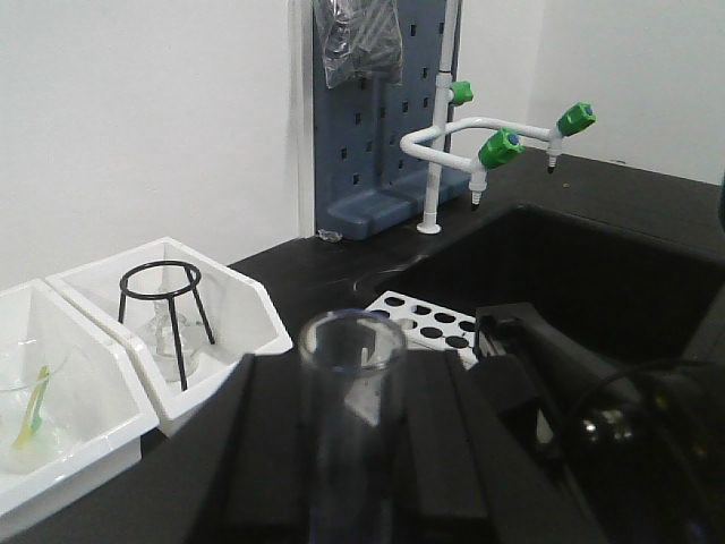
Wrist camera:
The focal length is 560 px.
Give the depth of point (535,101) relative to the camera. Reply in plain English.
About 60.5 inches.

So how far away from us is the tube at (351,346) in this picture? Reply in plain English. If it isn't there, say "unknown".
That's 3.9 inches.

